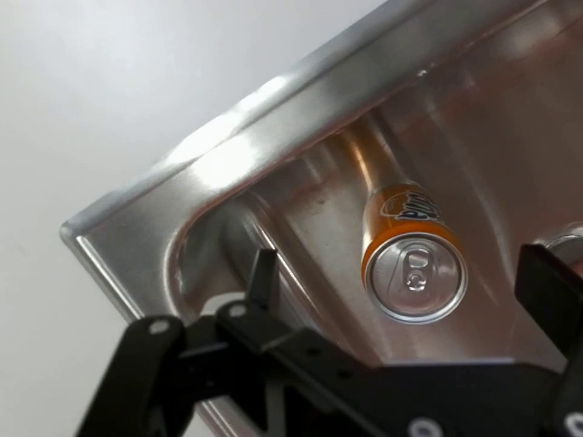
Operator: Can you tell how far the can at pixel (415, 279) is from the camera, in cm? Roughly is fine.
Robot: 23 centimeters.
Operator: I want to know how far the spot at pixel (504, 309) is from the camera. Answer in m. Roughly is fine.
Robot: 0.34 meters.
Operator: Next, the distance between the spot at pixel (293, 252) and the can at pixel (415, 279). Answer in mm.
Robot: 118 millimeters.
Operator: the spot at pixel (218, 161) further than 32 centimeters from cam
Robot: No.
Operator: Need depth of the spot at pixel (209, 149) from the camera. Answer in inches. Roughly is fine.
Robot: 9 inches.
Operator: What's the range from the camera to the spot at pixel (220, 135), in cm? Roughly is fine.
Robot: 22 centimeters.
